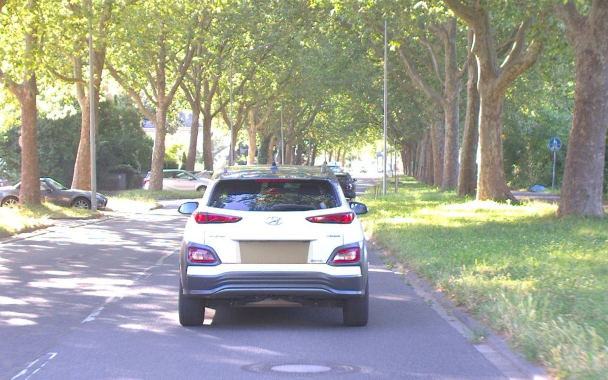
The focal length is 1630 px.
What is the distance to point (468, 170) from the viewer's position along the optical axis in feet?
257

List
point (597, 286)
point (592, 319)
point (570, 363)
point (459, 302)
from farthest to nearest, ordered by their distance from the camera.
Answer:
point (459, 302) → point (597, 286) → point (592, 319) → point (570, 363)

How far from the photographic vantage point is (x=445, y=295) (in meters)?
19.5

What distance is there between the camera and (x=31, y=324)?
1592 centimetres

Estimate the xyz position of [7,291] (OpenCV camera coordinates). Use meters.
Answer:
(-3.60, 1.23, 19.79)

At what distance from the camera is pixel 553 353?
12532 millimetres

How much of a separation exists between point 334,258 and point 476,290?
4.11 m

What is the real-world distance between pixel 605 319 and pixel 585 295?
6.81ft

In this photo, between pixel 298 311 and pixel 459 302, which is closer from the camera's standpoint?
pixel 298 311

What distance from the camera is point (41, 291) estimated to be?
1997 cm

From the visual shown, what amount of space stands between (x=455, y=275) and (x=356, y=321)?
18.0 feet

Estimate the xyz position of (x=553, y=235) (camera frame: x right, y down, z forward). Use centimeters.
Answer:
(431, 77, 2828)

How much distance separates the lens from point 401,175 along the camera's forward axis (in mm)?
72939

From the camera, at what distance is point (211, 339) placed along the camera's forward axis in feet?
47.7

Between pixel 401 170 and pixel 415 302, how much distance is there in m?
54.4

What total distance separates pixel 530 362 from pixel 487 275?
7738 mm

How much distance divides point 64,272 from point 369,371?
12.1 meters

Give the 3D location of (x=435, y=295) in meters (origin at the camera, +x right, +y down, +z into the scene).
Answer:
(1.55, 1.24, 19.39)

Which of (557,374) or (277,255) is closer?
(557,374)

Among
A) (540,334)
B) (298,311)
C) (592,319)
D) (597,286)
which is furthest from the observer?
(597,286)

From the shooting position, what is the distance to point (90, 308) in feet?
58.3

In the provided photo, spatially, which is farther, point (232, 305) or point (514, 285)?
point (514, 285)

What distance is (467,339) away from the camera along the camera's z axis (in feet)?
48.2
